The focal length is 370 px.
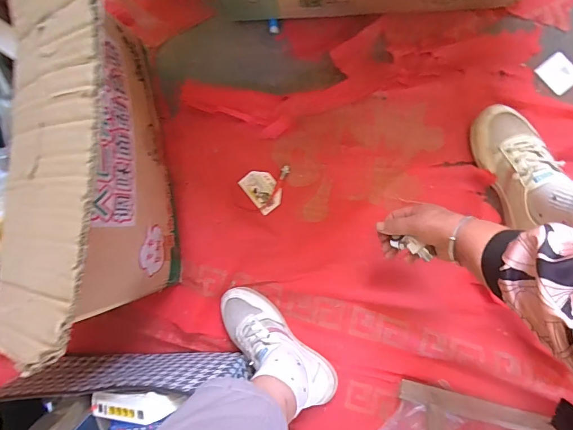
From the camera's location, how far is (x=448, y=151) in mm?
610

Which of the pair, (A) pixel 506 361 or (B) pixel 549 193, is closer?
(B) pixel 549 193

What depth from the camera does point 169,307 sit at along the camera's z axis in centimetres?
68.4

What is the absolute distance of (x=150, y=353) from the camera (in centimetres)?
71.4

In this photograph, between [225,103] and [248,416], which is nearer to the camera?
[248,416]

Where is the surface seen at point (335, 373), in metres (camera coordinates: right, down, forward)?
(0.083, 0.266, 0.615)

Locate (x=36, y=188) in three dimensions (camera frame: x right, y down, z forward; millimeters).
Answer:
(-203, -21, 297)

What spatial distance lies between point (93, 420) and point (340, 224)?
0.50 m

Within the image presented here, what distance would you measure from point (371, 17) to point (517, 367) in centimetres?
61.8

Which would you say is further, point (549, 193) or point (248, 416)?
point (549, 193)

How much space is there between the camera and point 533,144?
53.6 cm

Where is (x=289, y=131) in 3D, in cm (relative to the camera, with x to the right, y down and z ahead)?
(0.5, -14.8, 64.7)

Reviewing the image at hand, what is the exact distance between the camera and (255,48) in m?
0.67

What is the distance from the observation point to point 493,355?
0.59m

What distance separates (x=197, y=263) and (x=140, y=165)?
0.21 metres

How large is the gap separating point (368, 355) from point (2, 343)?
518 millimetres

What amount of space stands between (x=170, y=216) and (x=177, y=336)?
0.764ft

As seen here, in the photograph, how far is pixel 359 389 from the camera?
0.64 metres

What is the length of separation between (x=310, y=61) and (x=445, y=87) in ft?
0.78

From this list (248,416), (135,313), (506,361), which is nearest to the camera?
(248,416)

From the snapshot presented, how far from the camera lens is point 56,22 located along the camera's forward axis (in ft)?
0.95

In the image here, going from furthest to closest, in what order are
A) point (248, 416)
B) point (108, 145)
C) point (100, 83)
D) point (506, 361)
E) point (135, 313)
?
1. point (135, 313)
2. point (506, 361)
3. point (108, 145)
4. point (248, 416)
5. point (100, 83)

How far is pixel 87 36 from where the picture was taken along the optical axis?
10.52 inches
